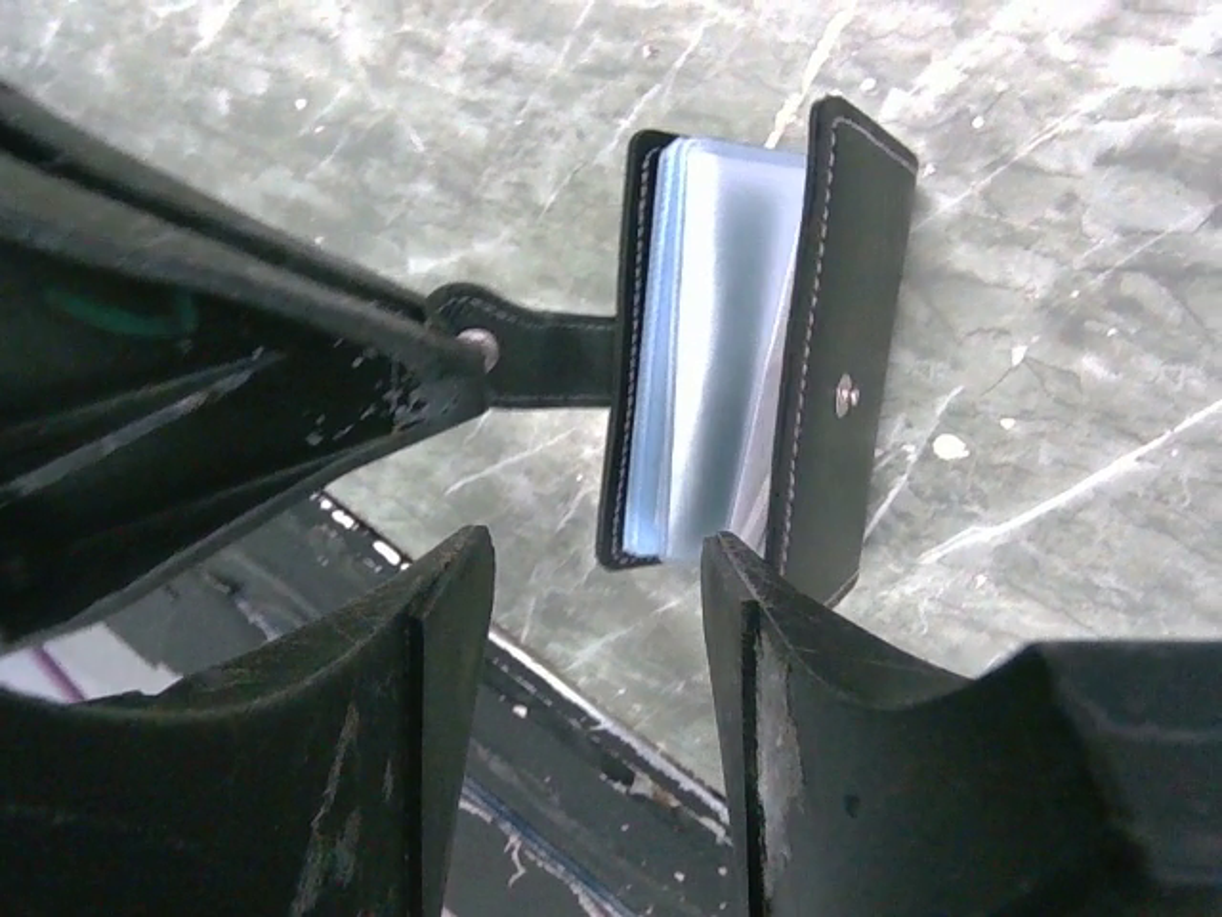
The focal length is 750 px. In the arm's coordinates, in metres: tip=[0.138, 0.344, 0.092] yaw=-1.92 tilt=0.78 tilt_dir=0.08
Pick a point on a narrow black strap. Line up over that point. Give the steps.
Narrow black strap: pixel (545, 356)
Going straight down, the gripper lands at: (643, 514)
Gap right in the picture ≈ -0.014 m
Gap up in the picture ≈ 0.035 m
Picture right, in the arm's axes = (cos(yaw), sin(yaw)) = (cos(-1.92), sin(-1.92)) = (-0.342, -0.940)
Picture up, in the arm's axes = (-sin(yaw), cos(yaw)) = (0.940, -0.342)
Move = gap right * picture right + gap up * picture up = -0.014 * (-0.342, -0.940) + 0.035 * (0.940, -0.342) = (0.038, 0.001) m
New position = tip + move = (0.138, 0.344) + (0.038, 0.001) = (0.176, 0.345) m
Distance to move = sqrt(0.038^2 + 0.001^2) = 0.038 m
Lined up before the move (within 0.02 m)? 0.038 >= 0.02, so no
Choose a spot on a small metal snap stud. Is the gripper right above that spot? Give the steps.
Small metal snap stud: pixel (850, 396)
Going straight down, the gripper lands at: (643, 514)
Gap right in the picture ≈ 0.040 m
Gap up in the picture ≈ 0.026 m
Picture right, in the arm's axes = (cos(yaw), sin(yaw)) = (cos(-1.92), sin(-1.92)) = (-0.342, -0.940)
Picture up, in the arm's axes = (-sin(yaw), cos(yaw)) = (0.940, -0.342)
Move = gap right * picture right + gap up * picture up = 0.040 * (-0.342, -0.940) + 0.026 * (0.940, -0.342) = (0.011, -0.046) m
New position = tip + move = (0.138, 0.344) + (0.011, -0.046) = (0.149, 0.298) m
Distance to move = sqrt(0.011^2 + (-0.046)^2) = 0.047 m
Lined up (within 0.02 m)? 0.047 >= 0.02, so no
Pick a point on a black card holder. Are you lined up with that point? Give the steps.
Black card holder: pixel (841, 344)
Going straight down, the gripper lands at: (643, 514)
Gap right in the picture ≈ 0.039 m
Gap up in the picture ≈ 0.038 m
Picture right, in the arm's axes = (cos(yaw), sin(yaw)) = (cos(-1.92), sin(-1.92)) = (-0.342, -0.940)
Picture up, in the arm's axes = (-sin(yaw), cos(yaw)) = (0.940, -0.342)
Move = gap right * picture right + gap up * picture up = 0.039 * (-0.342, -0.940) + 0.038 * (0.940, -0.342) = (0.022, -0.050) m
New position = tip + move = (0.138, 0.344) + (0.022, -0.050) = (0.160, 0.294) m
Distance to move = sqrt(0.022^2 + (-0.050)^2) = 0.055 m
Lined up (within 0.02 m)? 0.055 >= 0.02, so no
